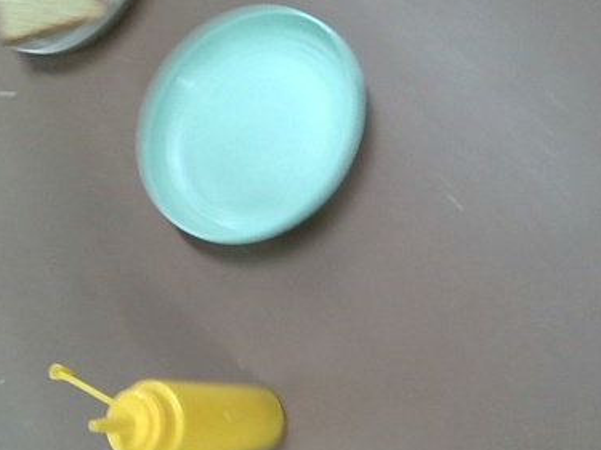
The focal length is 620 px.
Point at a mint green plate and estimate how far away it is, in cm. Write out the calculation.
Position in the image: (254, 111)
Opposite edges: (190, 233), (311, 16)
Span in pixels = √((311 - 190)² + (233 - 16)²) = 248 px
Actual span ≈ 19.8 cm
Distance = focal length · actual span / span in pixels = 620 · 19.8 / 248 = 49.5 cm
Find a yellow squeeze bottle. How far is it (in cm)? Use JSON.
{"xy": [162, 423], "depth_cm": 33.4}
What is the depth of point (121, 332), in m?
0.542
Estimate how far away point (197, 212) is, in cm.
51.6
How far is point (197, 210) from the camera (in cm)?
51.6
